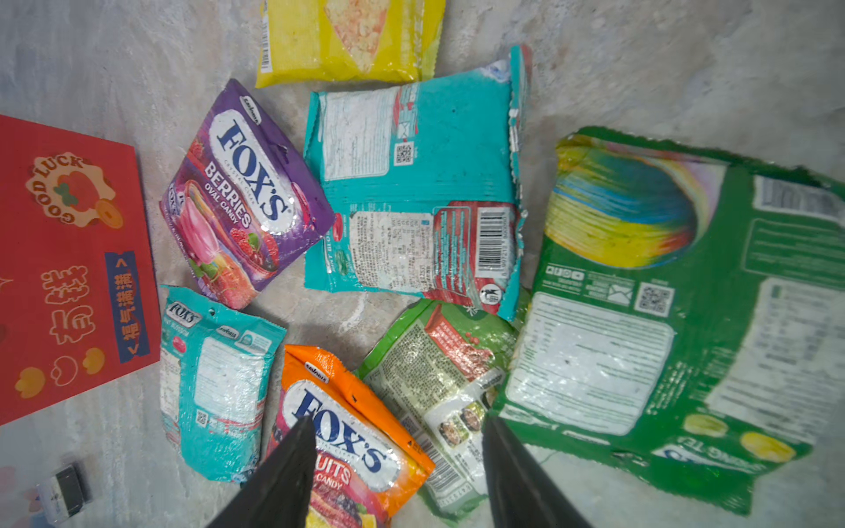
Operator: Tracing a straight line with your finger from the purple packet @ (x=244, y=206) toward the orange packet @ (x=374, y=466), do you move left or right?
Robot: Right
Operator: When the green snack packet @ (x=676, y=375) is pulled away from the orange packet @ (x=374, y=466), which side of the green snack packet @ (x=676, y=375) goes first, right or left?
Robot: Right
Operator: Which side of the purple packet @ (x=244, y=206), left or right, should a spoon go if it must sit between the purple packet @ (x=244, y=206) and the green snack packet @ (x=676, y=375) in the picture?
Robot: Right
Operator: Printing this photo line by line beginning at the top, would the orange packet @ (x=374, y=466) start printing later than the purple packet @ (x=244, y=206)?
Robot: Yes
